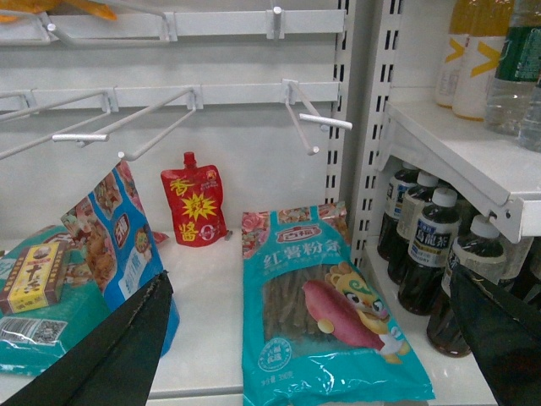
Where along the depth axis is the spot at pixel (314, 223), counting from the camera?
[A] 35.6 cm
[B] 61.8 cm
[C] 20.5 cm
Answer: [B]
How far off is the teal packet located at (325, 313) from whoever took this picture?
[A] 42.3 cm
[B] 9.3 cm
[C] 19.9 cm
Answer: [A]
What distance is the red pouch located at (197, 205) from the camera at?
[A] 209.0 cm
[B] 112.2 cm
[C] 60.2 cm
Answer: [C]
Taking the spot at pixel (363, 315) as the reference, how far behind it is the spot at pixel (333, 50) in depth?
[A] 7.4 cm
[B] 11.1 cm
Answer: [B]
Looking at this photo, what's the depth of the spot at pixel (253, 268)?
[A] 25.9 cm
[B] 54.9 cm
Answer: [B]
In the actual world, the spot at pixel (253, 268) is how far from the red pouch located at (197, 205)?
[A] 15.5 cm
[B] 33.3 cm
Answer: [A]
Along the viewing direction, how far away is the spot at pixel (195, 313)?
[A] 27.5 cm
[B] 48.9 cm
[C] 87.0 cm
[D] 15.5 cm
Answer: [B]
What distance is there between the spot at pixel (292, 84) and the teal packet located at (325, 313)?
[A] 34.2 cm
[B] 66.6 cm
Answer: [A]
